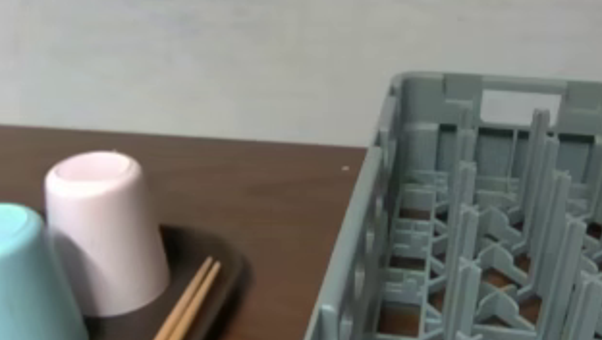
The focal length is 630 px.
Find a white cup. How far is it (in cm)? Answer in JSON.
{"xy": [101, 217], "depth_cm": 35.8}
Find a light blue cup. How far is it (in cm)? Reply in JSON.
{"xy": [12, 333], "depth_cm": 31.3}
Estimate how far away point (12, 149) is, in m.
0.619
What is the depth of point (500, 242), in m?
0.455
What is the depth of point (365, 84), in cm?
59.1
